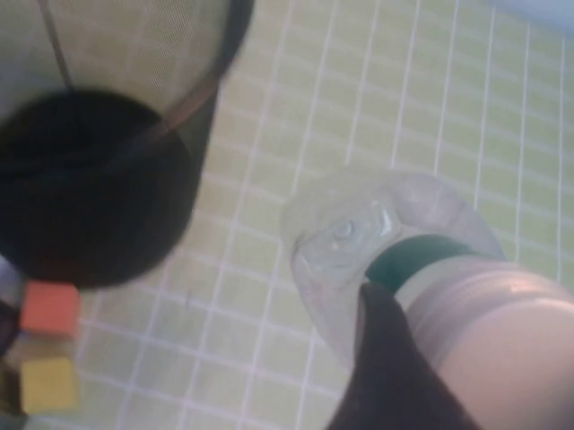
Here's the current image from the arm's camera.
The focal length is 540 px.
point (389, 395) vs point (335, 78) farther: Point (335, 78).
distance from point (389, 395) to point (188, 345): 436 mm.
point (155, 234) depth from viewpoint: 470 mm.
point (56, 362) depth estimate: 434 mm.
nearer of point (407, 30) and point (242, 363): Point (242, 363).
